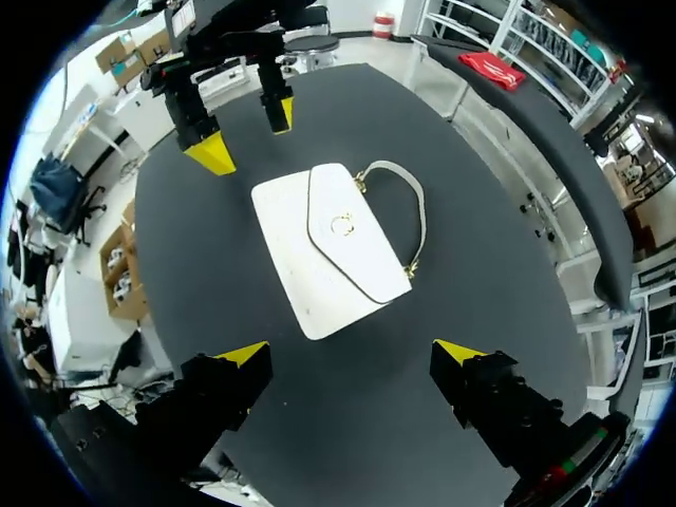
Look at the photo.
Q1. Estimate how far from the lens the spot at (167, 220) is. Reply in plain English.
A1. The spot at (167, 220) is at a depth of 29.8 centimeters.

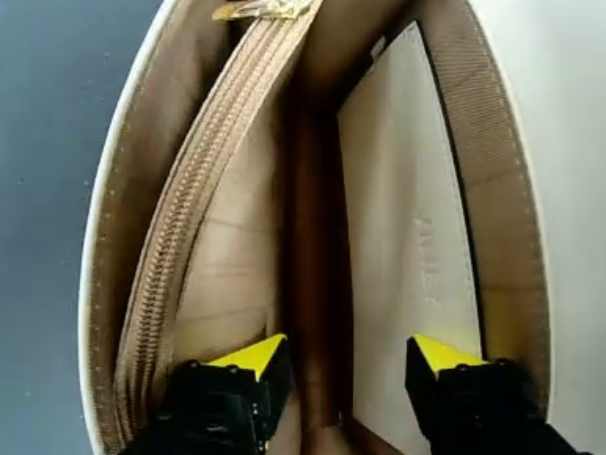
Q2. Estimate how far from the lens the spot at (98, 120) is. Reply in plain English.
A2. The spot at (98, 120) is at a depth of 13.6 centimeters.

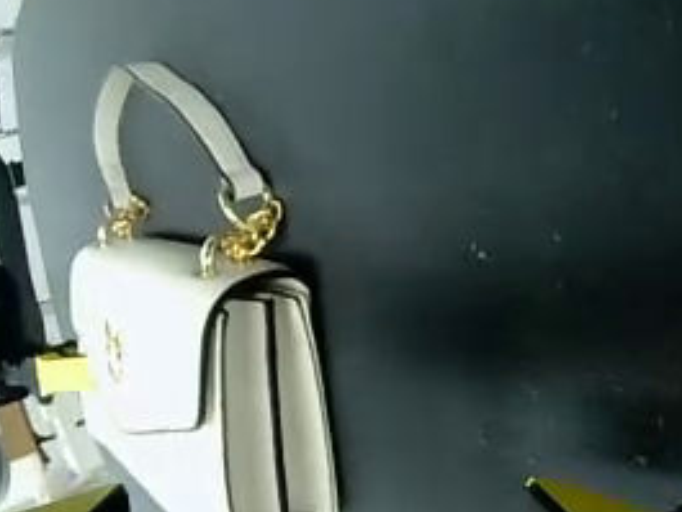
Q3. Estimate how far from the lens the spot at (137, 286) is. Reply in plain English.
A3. The spot at (137, 286) is at a depth of 22.9 centimeters.

